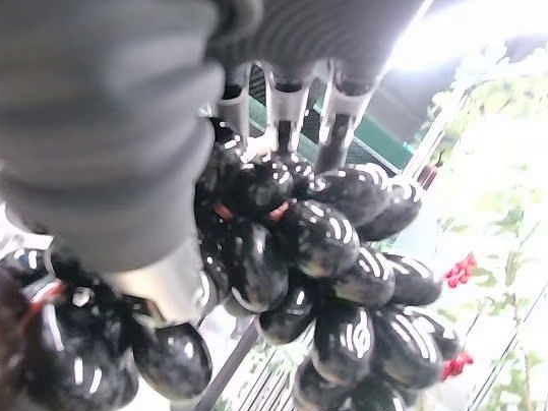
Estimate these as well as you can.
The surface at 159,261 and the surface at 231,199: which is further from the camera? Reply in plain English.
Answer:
Farther: the surface at 231,199
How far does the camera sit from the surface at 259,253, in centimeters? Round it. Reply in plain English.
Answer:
Roughly 9 cm.
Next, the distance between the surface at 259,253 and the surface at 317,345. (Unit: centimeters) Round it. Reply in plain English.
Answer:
I get 3 cm.
